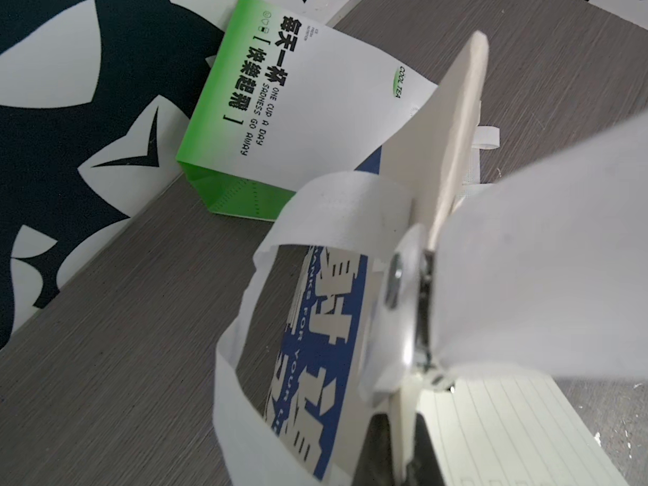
pixel <170, 169> distance from viewpoint: 18.3 inches.
measured depth of pixel <184, 162>: 13.0 inches.
closer to camera (pixel <141, 334> vs pixel <619, 463>): Pixel <619, 463>.
pixel <557, 128> compared to pixel <459, 128>, nearer: Pixel <459, 128>.
measured distance pixel <557, 128> to pixel <170, 169>: 18.8 inches.
camera range to pixel <166, 17>: 14.9 inches.
pixel <459, 128> ↔ pixel <166, 17> distance: 15.2 inches.
